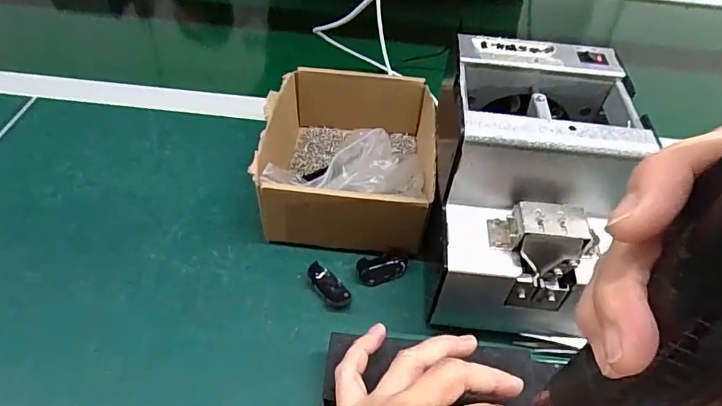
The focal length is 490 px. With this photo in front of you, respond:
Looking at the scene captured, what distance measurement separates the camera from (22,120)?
536 mm

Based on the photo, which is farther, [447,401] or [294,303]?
[294,303]

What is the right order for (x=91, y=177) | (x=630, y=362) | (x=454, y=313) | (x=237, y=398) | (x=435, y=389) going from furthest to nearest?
(x=91, y=177) → (x=454, y=313) → (x=237, y=398) → (x=435, y=389) → (x=630, y=362)

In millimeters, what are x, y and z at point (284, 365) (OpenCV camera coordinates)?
(-56, 118, 353)

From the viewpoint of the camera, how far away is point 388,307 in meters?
0.386

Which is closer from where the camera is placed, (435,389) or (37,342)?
(435,389)

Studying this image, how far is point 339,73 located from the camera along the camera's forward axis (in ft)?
1.579

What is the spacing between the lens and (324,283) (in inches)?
15.63

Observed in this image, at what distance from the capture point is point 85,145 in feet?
1.684

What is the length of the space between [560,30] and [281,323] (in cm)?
103.1

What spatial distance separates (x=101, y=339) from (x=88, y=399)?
0.151ft

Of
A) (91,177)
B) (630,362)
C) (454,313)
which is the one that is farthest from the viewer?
(91,177)

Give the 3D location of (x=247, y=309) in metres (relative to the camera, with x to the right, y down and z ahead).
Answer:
(-0.090, 0.084, 0.384)

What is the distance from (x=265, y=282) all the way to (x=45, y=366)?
0.542 ft

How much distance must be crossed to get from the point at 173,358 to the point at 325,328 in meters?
0.112

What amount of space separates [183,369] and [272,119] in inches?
8.49

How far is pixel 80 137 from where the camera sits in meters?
0.522

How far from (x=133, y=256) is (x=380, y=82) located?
28.2cm

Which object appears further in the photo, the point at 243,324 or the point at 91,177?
the point at 91,177

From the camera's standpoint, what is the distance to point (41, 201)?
1.488ft

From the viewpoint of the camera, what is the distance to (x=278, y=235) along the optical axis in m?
0.410

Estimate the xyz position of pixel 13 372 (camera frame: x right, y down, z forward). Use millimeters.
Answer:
(-246, 119, 342)

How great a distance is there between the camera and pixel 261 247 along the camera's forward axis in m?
0.423
